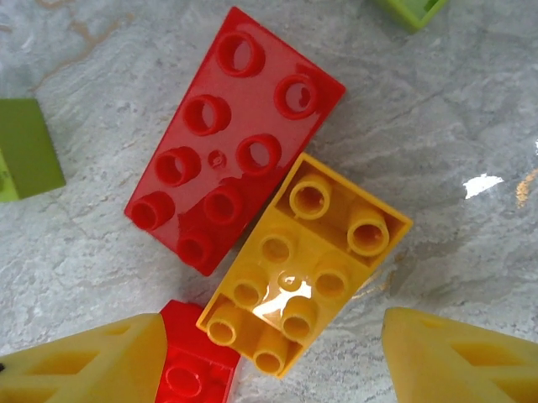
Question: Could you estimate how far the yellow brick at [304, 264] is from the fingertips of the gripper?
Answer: That's about 2.2 centimetres.

